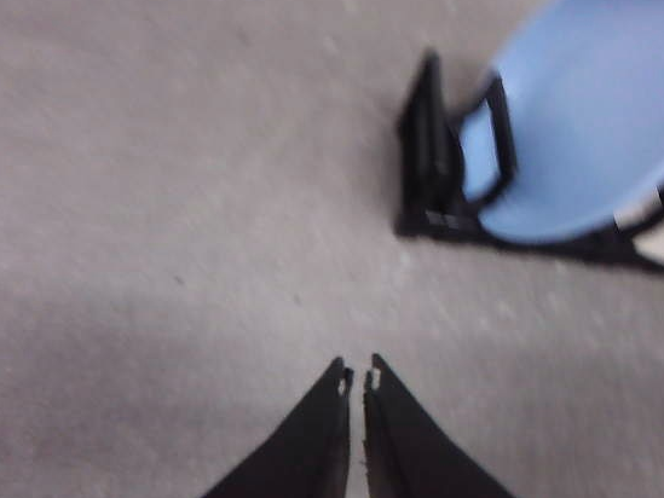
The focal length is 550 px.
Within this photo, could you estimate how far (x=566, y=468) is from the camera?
32.7 centimetres

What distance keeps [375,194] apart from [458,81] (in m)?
0.171

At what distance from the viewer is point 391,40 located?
0.520 metres

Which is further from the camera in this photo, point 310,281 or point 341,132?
point 341,132

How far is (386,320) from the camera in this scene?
0.357m

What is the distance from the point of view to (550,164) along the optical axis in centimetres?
38.1

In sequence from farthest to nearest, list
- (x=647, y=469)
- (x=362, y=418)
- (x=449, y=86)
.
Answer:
(x=449, y=86) → (x=647, y=469) → (x=362, y=418)

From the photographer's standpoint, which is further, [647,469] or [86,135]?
[86,135]

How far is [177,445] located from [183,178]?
0.586 ft

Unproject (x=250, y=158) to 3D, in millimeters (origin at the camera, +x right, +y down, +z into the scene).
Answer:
(-60, -67, 408)

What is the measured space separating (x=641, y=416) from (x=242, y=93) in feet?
1.218

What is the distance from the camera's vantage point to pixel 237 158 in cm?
40.5

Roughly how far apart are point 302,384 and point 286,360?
18 millimetres

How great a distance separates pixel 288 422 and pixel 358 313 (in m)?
0.262

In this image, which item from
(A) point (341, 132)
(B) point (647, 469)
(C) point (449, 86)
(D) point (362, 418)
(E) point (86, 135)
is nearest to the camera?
(D) point (362, 418)

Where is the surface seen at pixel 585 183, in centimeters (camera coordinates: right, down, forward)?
(16.3, -4.2, 34.6)

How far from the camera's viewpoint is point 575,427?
13.50 inches

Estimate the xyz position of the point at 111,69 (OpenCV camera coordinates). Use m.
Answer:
(-0.167, -0.137, 0.427)

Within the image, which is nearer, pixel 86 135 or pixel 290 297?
pixel 290 297

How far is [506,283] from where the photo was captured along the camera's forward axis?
39.4 cm

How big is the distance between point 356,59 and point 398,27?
75 mm

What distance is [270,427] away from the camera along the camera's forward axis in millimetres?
308

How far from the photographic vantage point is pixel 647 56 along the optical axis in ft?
1.096
